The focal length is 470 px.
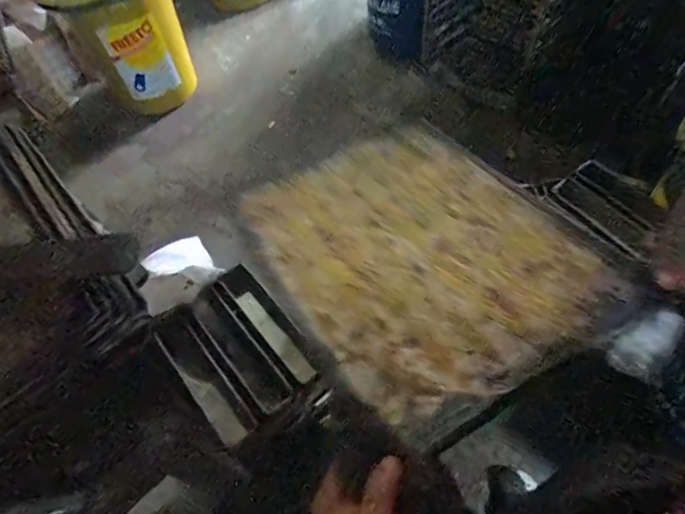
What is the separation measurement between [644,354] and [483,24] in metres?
2.328

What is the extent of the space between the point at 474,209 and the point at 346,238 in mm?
163

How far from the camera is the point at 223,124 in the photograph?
7.234ft

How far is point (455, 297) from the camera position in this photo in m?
0.490

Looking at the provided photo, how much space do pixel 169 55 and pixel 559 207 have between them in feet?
5.298

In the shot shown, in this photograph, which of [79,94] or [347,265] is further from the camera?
[79,94]

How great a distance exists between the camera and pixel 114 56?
1.871 metres

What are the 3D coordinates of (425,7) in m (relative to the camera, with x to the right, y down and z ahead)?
(0.365, -1.103, 2.082)

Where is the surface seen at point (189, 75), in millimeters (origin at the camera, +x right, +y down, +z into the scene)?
(-672, -797, 2069)

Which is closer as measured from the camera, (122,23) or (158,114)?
(122,23)

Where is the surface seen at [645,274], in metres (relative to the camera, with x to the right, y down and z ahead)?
(0.294, 0.017, 0.457)

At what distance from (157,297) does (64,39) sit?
1.610m

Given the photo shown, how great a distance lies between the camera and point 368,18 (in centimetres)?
225.4

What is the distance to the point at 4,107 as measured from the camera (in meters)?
0.827

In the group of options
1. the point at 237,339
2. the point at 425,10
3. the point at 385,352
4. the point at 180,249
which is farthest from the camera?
the point at 425,10

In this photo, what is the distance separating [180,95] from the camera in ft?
6.811

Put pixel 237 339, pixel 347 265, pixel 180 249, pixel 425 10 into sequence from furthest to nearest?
pixel 425 10
pixel 180 249
pixel 237 339
pixel 347 265

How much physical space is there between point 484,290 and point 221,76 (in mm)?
2076

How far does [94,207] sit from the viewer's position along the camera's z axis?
1.653 meters

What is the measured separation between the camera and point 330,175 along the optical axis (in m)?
0.666

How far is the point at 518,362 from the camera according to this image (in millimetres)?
419

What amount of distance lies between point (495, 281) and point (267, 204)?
1.014 ft
